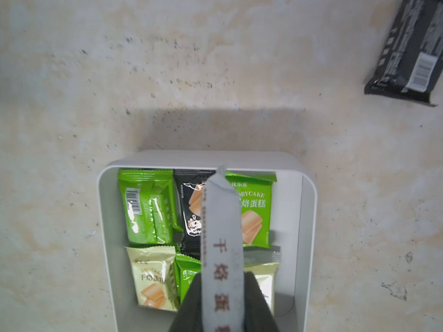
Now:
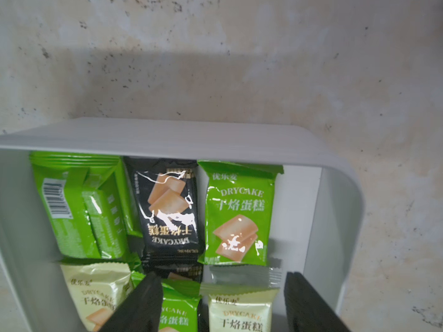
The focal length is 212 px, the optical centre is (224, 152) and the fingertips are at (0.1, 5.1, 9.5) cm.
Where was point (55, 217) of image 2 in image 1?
[132, 213]
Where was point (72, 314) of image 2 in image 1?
[131, 289]
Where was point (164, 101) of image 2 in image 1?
[199, 138]
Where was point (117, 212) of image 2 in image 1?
[169, 210]
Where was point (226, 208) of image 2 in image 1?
[240, 206]
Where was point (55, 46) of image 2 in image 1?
[134, 107]
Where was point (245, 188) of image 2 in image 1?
[252, 191]
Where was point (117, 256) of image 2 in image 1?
[167, 241]
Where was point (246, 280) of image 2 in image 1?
[255, 261]
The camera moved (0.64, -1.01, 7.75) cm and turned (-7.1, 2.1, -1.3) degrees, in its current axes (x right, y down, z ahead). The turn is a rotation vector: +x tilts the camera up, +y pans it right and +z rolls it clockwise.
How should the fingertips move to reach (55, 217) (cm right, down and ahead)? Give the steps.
In image 1: (132, 213)
Lens distortion: small
With the camera's turn undone = (132, 213) rotated by (7.1, -2.1, 1.3) degrees = (124, 184)
Shift in x = 124 - 55 = 69 px
Pixels from centre = 124 - 224 = -100 px
Depth = (focal length * move right - pixels from centre * move ahead) / shift = (212 * 0.64 - (-100) * 7.75) / 69 = (135.68 - (-775)) / 69 = 910.68 / 69 = 13.2 cm
Right of the camera ~ -10.6 cm
Down from the camera ~ 3.8 cm
From the fingertips = (right, down, depth) - fingertips = (-10.6, 3.8, 13.2) - (0.1, 5.1, 9.5) = (-10.7, -1.3, 3.7) cm
Would the fingertips close on that exact spot? no
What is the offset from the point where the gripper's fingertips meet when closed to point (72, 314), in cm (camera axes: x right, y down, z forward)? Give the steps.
In image 1: (131, 289)
Lens distortion: small
With the camera's turn undone = (131, 289) rotated by (7.1, -2.1, 1.3) degrees = (126, 254)
Shift in y = 254 - 314 = -60 px
Pixels from centre = 254 - 152 = 102 px
Depth = (focal length * move down - pixels from centre * move ahead) / shift = (212 * (-1.01) - 102 * 7.75) / (-60) = (-214.12 - 790.5) / (-60) = -1004.62 / (-60) = 16.7 cm
Right of the camera ~ -12.0 cm
Down from the camera ~ 11.9 cm
From the fingertips = (right, down, depth) - fingertips = (-12.0, 11.9, 16.7) - (0.1, 5.1, 9.5) = (-12.1, 6.8, 7.2) cm
Would the fingertips close on that exact spot? no
